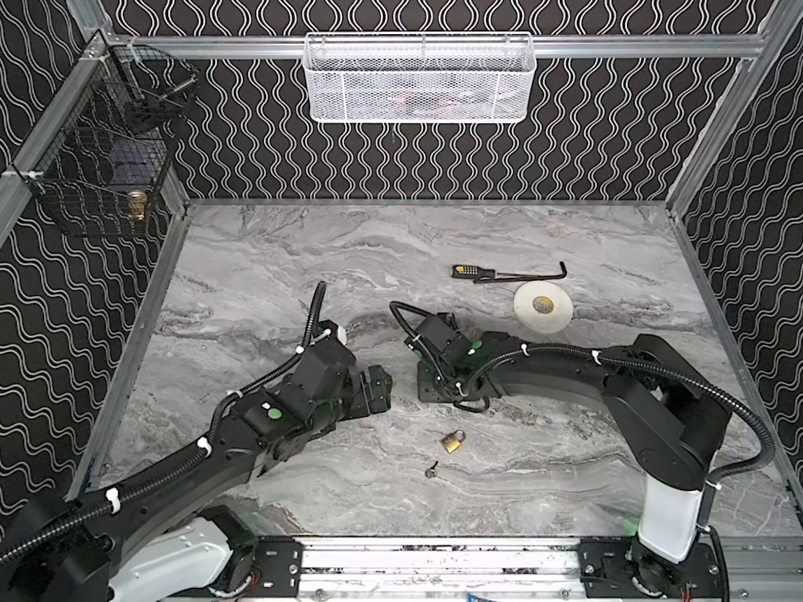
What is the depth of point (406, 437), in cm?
88.2
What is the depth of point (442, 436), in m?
0.884
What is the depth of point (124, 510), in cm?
45.1
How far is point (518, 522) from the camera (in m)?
0.801
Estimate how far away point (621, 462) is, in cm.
85.6
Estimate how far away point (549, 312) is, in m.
1.032
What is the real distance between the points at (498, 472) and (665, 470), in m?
0.391
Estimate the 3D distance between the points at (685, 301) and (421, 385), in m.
0.601
